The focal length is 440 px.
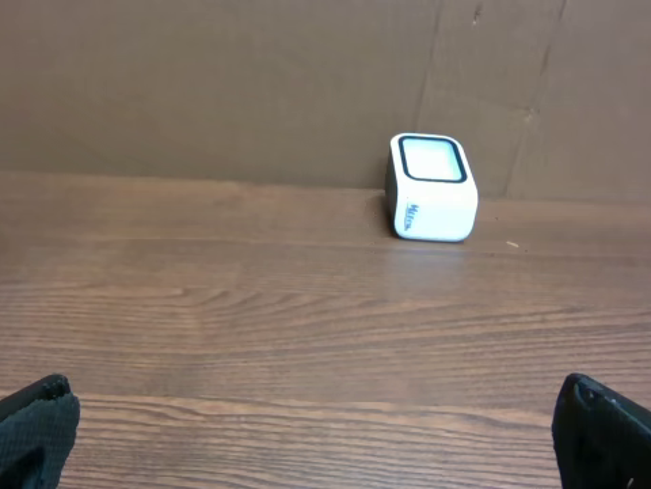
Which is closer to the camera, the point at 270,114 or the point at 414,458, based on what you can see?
the point at 414,458

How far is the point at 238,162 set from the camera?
609 millimetres

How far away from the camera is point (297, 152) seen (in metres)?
0.606

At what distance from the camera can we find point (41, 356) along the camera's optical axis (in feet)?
1.001

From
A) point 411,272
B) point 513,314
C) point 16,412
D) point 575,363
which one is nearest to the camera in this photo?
point 16,412

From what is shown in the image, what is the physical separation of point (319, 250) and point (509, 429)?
24.5 centimetres

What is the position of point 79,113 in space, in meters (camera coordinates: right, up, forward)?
(-0.333, 0.177, 0.568)

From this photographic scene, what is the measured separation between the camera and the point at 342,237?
50.1 cm

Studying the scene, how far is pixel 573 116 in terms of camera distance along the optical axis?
1.959 ft

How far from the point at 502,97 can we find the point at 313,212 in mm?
284

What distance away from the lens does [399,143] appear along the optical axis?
1.768 ft

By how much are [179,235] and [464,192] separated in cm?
31.5

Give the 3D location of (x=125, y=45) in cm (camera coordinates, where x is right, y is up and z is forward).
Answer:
(-25.0, 24.8, 53.0)

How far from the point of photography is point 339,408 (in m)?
0.297

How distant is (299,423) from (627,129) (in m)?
0.592

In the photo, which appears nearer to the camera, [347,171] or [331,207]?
[331,207]

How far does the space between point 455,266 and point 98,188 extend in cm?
45.0

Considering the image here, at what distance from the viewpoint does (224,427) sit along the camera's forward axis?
0.274 meters

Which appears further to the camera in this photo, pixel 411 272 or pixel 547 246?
pixel 547 246

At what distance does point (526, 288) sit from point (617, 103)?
12.63 inches

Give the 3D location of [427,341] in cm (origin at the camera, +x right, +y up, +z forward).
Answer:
(8.2, -7.9, 36.5)

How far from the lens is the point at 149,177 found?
59.8 cm

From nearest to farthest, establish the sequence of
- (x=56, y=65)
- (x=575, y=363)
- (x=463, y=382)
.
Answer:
1. (x=463, y=382)
2. (x=575, y=363)
3. (x=56, y=65)
